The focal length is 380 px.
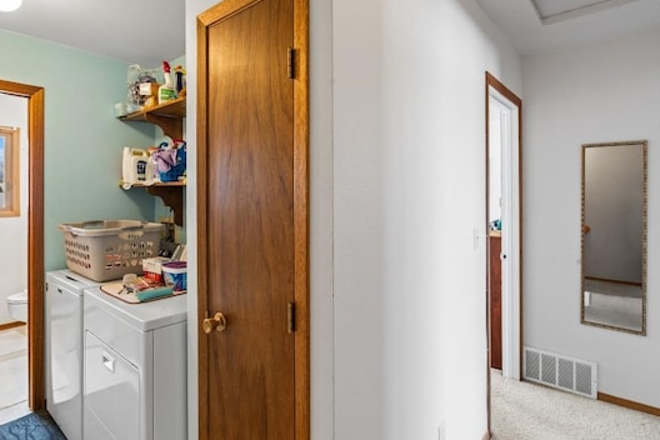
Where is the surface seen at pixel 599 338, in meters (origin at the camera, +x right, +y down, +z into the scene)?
(1.81, 0.79, 2.70)

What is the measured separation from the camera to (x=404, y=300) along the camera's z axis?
1367 millimetres

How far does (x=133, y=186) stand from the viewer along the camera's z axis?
268cm

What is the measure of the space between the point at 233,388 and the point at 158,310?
0.48 metres

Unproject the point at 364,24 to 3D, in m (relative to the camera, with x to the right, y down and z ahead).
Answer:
(0.10, -0.59, 1.11)

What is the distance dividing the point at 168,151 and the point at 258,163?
46.4 inches

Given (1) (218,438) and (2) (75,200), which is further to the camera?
(2) (75,200)

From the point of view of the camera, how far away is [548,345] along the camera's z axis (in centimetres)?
288

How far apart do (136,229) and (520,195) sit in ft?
8.69

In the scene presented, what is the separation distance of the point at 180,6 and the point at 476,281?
212 cm

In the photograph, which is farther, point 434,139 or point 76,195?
point 76,195

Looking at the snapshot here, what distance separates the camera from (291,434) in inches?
45.9

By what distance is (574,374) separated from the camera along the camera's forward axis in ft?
9.10

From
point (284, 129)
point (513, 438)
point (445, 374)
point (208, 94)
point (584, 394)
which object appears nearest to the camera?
point (284, 129)

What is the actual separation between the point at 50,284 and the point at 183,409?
4.43 feet

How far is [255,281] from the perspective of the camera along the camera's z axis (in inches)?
49.7

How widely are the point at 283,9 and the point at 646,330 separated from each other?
290 centimetres

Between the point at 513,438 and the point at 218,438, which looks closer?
the point at 218,438

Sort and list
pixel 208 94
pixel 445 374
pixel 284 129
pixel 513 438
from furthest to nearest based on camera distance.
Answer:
1. pixel 513 438
2. pixel 445 374
3. pixel 208 94
4. pixel 284 129

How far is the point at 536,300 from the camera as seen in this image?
9.51ft

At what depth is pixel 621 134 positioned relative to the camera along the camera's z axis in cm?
253

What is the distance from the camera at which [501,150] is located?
285 cm

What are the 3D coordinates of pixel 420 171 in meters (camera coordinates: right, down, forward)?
(0.34, -0.18, 1.45)
